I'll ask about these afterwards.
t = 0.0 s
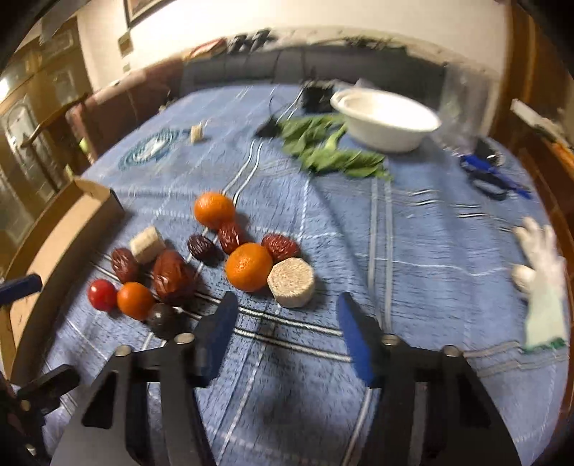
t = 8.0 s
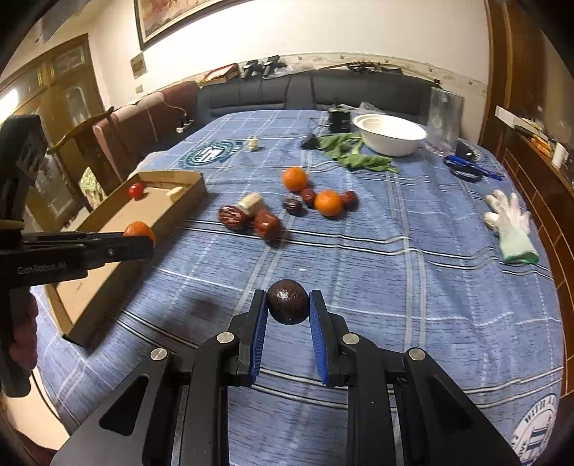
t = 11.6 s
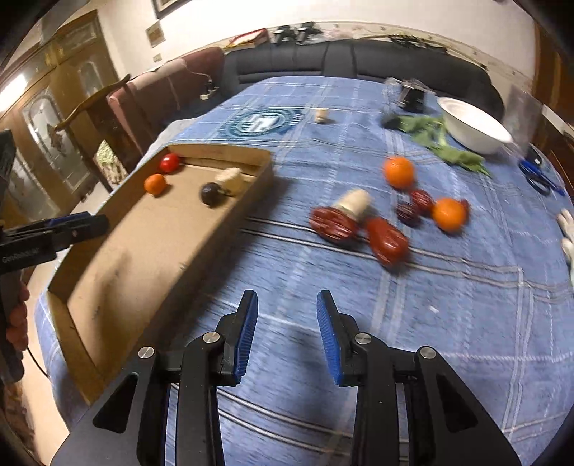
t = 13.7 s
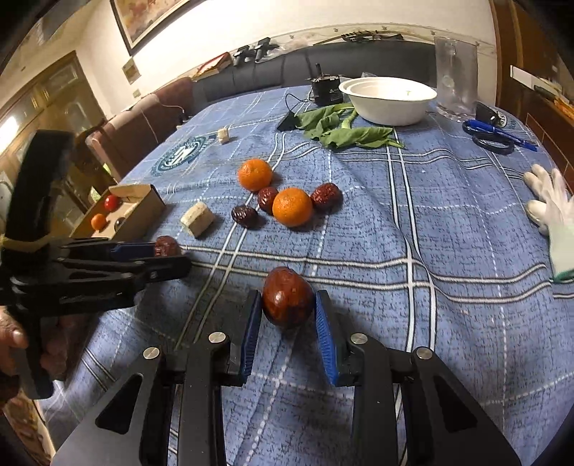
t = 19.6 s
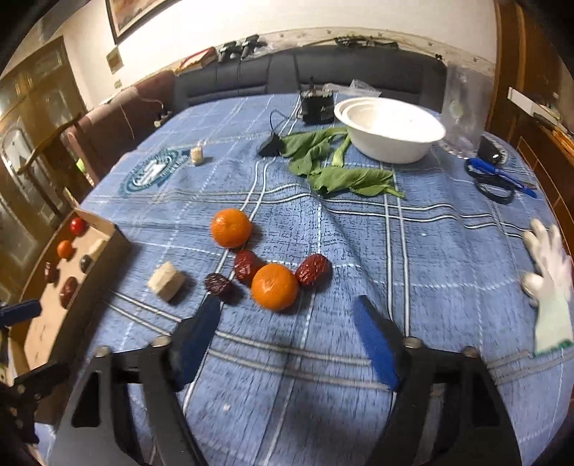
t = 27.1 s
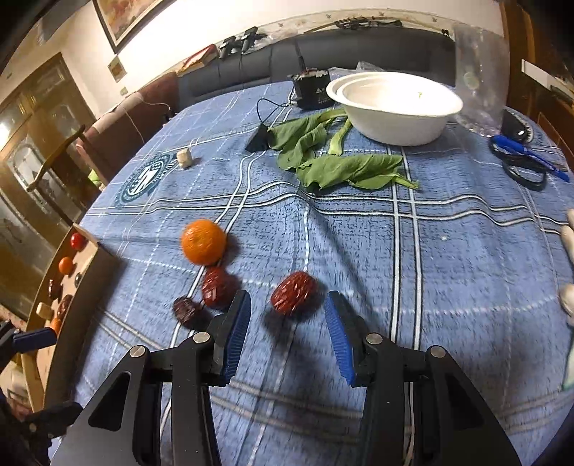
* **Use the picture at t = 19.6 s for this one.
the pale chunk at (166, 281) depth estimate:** 157 mm
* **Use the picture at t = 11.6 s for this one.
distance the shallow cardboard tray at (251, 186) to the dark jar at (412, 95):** 367 mm
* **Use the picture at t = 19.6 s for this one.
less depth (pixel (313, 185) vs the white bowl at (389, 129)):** pixel (313, 185)
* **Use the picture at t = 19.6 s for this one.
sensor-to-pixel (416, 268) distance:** 154 mm
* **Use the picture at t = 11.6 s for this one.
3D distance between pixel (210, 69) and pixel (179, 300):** 1751 mm
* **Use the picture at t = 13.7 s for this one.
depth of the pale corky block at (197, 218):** 193 mm
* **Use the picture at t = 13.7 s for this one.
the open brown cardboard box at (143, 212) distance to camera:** 230 mm
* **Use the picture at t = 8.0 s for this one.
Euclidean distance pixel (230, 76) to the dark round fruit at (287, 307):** 1745 mm
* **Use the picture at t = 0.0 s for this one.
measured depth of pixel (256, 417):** 96 mm
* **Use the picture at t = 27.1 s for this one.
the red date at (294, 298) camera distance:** 117 mm
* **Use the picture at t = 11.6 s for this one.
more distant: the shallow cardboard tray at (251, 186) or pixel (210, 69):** pixel (210, 69)
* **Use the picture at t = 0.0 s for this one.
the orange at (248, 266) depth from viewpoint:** 135 mm
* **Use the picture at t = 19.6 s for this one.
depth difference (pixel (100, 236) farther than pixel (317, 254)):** 78 mm
